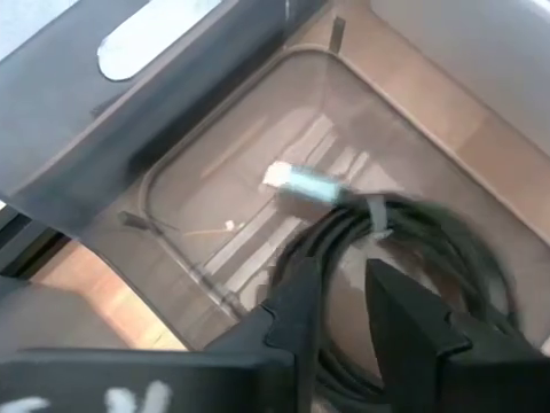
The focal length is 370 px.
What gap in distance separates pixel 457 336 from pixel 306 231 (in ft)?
0.307

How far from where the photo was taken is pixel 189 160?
0.576 feet

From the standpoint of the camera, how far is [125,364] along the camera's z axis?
0.117 ft

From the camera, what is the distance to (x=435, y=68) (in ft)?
0.572

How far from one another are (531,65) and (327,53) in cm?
8.8

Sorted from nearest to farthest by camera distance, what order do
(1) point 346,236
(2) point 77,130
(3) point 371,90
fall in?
(2) point 77,130
(1) point 346,236
(3) point 371,90

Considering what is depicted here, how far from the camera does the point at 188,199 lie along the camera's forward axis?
0.172 m

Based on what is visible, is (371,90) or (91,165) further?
(371,90)

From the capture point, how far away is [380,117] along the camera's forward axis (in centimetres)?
17.4

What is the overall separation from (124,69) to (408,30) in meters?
0.127

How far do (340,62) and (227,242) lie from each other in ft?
0.334

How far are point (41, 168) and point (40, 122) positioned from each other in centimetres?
1.3

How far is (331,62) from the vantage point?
0.181 m

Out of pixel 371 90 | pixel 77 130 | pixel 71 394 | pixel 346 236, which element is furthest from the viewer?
pixel 371 90

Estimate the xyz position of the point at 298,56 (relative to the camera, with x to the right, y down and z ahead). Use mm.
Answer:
(12, -74, 184)

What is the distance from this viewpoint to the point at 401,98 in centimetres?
17.2

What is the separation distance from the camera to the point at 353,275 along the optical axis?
15.7cm

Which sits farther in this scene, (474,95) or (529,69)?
(474,95)

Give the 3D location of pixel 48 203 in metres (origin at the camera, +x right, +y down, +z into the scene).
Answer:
(-0.069, -0.001, 0.118)

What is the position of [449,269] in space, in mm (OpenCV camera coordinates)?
(66, 24, 136)

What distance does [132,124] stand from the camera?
13.1 cm

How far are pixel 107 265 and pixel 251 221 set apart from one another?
2.58 inches

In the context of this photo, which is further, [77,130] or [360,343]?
[360,343]
